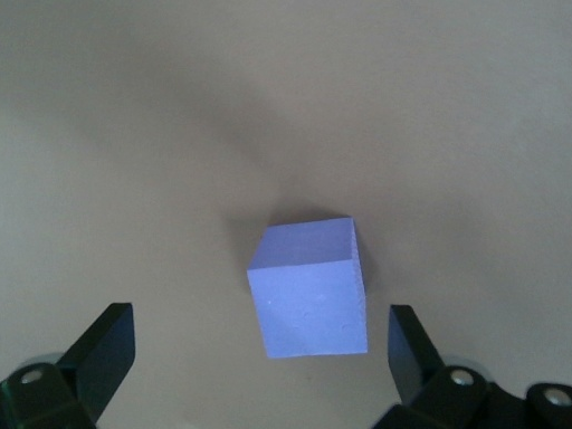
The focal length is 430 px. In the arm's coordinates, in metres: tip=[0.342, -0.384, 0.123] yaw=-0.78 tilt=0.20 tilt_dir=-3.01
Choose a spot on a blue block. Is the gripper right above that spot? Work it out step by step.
Blue block: pixel (303, 272)
Going straight down, the gripper lands at: (297, 209)
Offset right in the image ≈ 0.011 m
Offset up in the image ≈ -0.011 m
Image right, in the arm's axes = (cos(yaw), sin(yaw)) = (cos(-0.78), sin(-0.78)) = (0.711, -0.703)
Image up, in the arm's axes = (-sin(yaw), cos(yaw)) = (0.703, 0.711)
Move = offset right * image right + offset up * image up = 0.011 * (0.711, -0.703) + (-0.011) * (0.703, 0.711) = (0.000, -0.016) m
New position = tip + move = (0.342, -0.384) + (0.000, -0.016) = (0.342, -0.400) m
Distance to move = sqrt(0.000^2 + (-0.016)^2) = 0.016 m
Lined up (within 0.02 m)? 0.016 < 0.02, so yes
